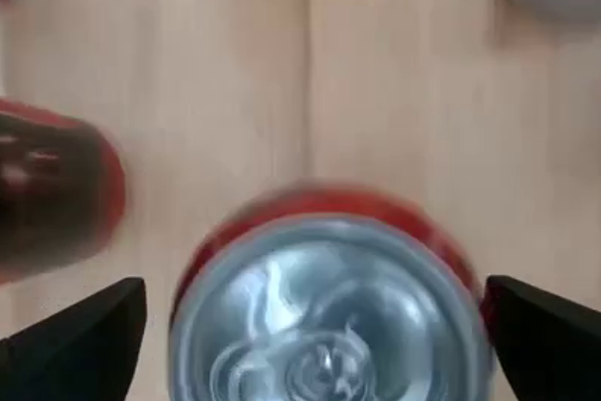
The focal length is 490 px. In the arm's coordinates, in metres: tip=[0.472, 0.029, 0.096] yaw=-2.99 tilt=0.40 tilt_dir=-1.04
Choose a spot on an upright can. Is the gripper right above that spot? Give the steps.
Upright can: pixel (327, 344)
Where the gripper would land: (320, 293)
Error right in the image ≈ 0.002 m
Error up in the image ≈ -0.005 m
Image right, in the arm's axes = (cos(yaw), sin(yaw)) = (cos(-2.99), sin(-2.99)) = (-0.989, -0.151)
Image up, in the arm's axes = (-sin(yaw), cos(yaw)) = (0.151, -0.989)
Move = error right × image right + error up × image up = 0.002 × (-0.989, -0.151) + (-0.005) × (0.151, -0.989) = (-0.003, 0.005) m
New position = tip + move = (0.472, 0.029) + (-0.003, 0.005) = (0.469, 0.034) m
Length of the move = √((-0.003)² + 0.005²) = 0.006 m
Lined up (within 0.02 m)? 0.006 < 0.02, so yes
